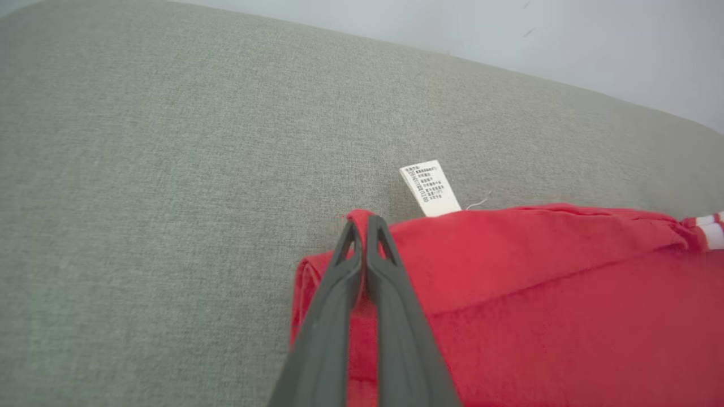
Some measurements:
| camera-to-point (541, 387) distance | 131 mm |
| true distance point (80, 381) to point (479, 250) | 181 mm |
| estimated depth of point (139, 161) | 152 mm |
